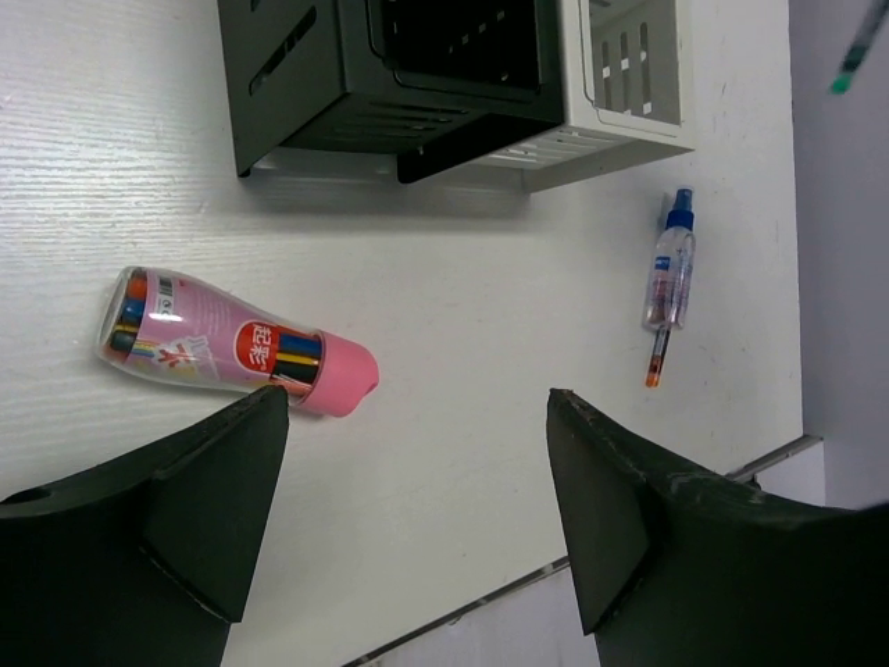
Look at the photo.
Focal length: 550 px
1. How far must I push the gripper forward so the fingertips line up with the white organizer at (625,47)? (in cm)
24.7 cm.
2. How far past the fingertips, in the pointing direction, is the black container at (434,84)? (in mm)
114 mm.
